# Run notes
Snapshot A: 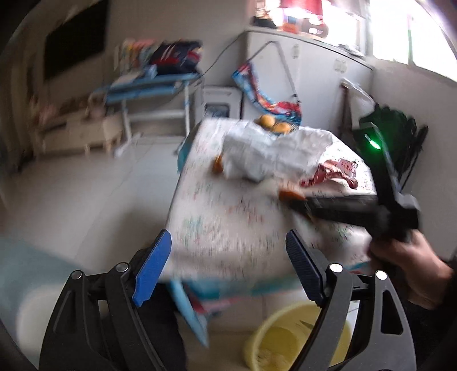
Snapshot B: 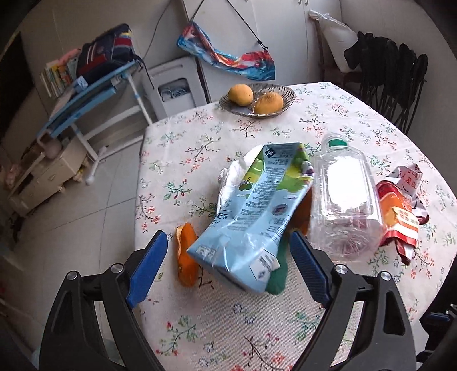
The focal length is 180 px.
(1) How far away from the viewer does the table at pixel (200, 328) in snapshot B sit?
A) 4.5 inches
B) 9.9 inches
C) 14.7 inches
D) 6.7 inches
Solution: A
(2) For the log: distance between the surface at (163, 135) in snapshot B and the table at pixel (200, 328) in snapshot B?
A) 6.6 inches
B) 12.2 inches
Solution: B
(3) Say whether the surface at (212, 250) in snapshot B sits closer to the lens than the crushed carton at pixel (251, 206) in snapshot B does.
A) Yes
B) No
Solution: A
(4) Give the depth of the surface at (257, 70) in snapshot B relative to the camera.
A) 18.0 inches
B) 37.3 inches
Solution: B
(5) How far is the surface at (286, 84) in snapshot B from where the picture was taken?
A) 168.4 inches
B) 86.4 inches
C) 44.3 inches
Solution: C
